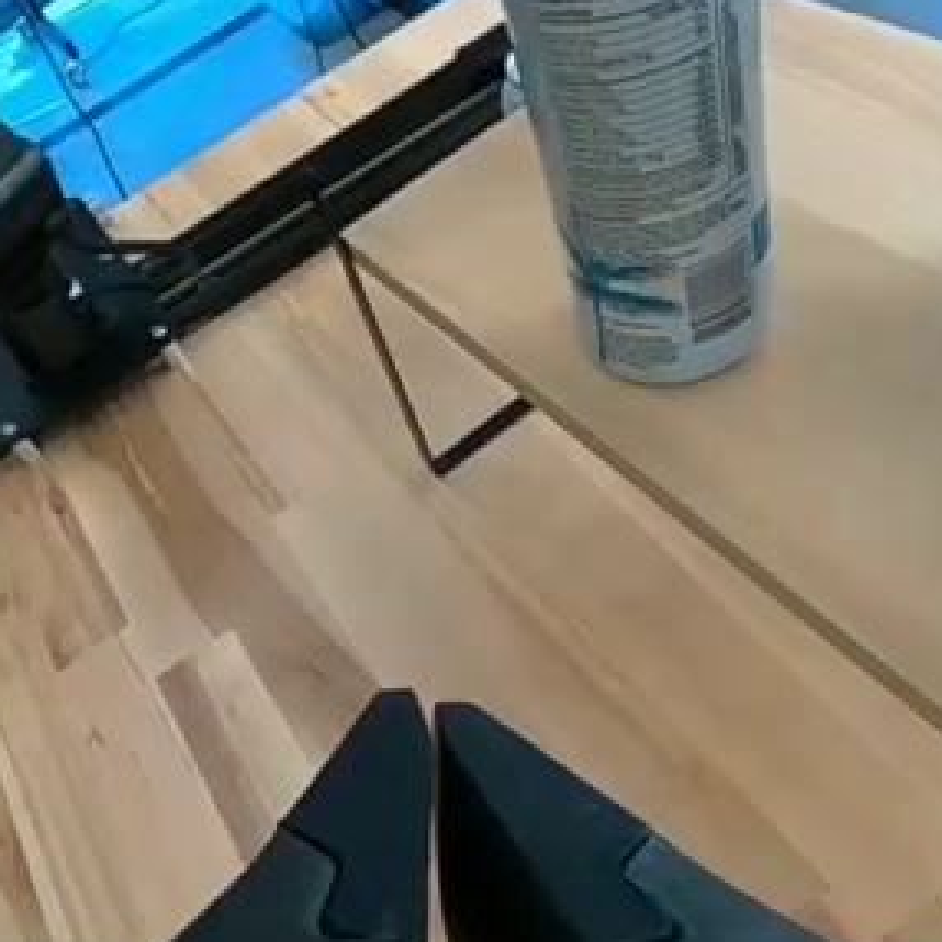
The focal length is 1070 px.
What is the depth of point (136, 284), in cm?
66.8
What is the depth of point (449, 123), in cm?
69.6
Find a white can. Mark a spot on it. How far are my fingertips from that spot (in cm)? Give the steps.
Where the fingertips would meet: pixel (454, 736), depth ≈ 10.9 cm
White can: pixel (634, 27), depth ≈ 24.1 cm
Ahead = object depth - fingertip depth = 24.1 - 10.9 = 13.2 cm
Right of the fingertips ≈ 5.4 cm
Down from the fingertips ≈ -13.8 cm
Total distance = sqrt(ahead^2 + right^2 + down^2) = sqrt(13.2^2 + 5.4^2 + (-13.8)^2) = 19.8 cm
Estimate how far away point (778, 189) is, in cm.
35.4
